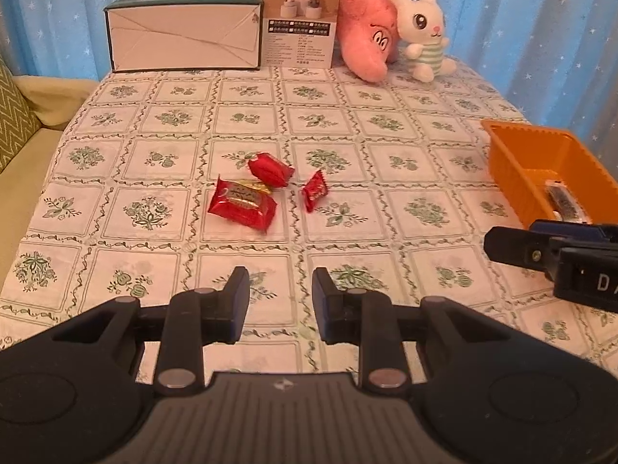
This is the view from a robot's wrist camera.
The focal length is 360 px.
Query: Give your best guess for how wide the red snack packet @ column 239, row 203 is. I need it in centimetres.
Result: Maybe 3.5 centimetres.
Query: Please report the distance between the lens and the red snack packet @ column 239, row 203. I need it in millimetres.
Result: Roughly 337 millimetres.
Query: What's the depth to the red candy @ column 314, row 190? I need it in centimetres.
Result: It's 37.5 centimetres away.
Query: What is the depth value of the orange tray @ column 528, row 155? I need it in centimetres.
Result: Close to 45.7 centimetres.
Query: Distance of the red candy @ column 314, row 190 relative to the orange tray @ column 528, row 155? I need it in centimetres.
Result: Roughly 35.6 centimetres.
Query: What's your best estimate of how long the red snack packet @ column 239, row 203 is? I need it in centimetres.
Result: It measures roughly 6.3 centimetres.
